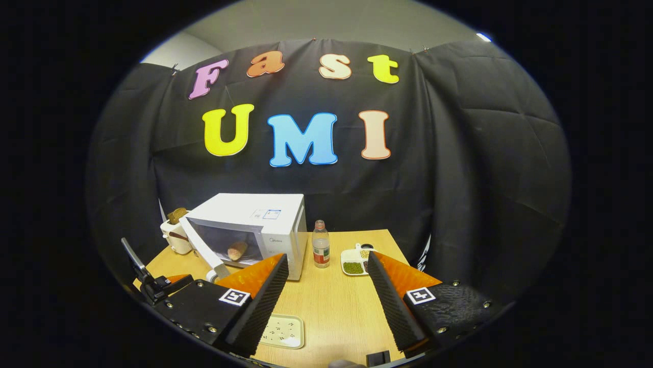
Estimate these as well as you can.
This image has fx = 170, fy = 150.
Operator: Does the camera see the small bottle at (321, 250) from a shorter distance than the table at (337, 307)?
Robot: no
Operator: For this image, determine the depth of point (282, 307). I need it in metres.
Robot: 0.340
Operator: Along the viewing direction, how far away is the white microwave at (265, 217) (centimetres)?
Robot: 44.2
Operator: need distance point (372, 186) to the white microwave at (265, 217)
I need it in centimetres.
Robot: 57.4
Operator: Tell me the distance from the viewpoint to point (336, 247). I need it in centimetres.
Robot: 65.0
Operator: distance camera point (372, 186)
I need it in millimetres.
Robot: 825
